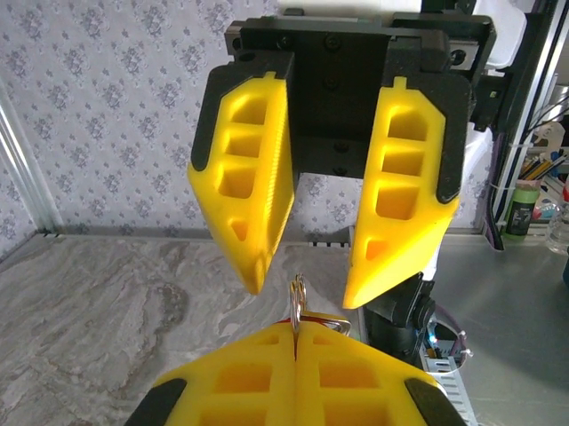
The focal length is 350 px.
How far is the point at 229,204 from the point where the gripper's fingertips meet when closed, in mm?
42

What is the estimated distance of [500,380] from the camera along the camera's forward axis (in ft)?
1.51

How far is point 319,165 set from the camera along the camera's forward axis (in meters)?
0.16

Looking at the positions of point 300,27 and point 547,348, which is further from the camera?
point 547,348

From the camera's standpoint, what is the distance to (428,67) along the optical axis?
10.5 centimetres

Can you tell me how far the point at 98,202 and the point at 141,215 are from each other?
0.349 feet

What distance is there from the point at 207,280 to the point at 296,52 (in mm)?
577

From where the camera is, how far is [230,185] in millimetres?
109

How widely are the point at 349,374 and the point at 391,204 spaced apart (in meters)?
0.05

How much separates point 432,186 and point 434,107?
25 mm

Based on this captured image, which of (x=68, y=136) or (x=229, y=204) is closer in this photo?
(x=229, y=204)

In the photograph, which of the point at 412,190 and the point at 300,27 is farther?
the point at 300,27

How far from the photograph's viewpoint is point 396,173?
103mm

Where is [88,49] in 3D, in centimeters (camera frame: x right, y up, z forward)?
(-37.7, 31.0, 65.0)

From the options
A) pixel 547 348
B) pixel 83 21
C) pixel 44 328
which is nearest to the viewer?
pixel 547 348

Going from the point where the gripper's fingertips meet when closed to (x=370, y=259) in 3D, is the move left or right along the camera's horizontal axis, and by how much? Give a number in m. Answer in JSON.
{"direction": "right", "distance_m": 0.020}

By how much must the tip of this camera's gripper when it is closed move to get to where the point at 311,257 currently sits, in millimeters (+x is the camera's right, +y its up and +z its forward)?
(44, -53, 604)

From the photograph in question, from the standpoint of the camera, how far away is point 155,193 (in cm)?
80.2

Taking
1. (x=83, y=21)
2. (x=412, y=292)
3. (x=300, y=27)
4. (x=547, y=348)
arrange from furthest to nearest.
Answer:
(x=83, y=21), (x=547, y=348), (x=412, y=292), (x=300, y=27)

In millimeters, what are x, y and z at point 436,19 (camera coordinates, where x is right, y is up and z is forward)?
(53, 69, 123)

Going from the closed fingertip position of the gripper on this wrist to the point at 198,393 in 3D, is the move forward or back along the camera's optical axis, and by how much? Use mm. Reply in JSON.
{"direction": "back", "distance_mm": 33}

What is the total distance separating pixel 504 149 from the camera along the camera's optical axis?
654 mm

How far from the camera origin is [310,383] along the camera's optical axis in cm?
6.3

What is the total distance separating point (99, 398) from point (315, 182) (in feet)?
1.73

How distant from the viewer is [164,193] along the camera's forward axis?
2.625 feet

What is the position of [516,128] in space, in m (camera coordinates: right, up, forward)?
(0.413, 0.155, 0.625)

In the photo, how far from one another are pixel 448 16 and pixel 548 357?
55.1cm
